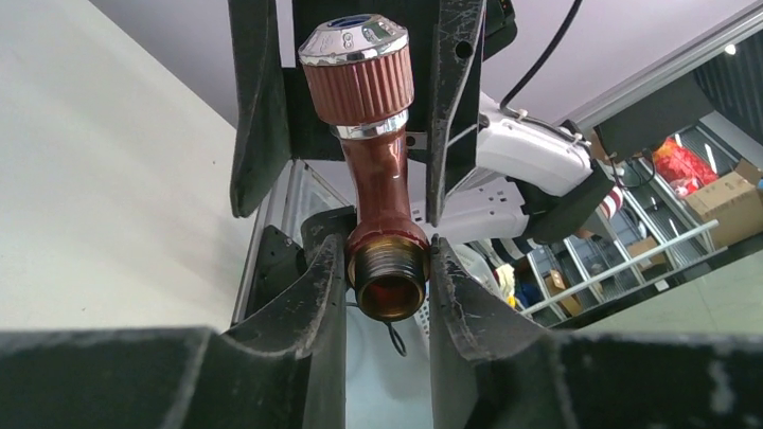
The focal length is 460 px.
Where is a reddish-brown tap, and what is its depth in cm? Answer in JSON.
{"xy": [355, 52], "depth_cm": 13.4}
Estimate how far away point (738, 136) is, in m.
3.78
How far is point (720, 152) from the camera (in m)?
3.86
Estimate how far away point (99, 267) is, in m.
0.40
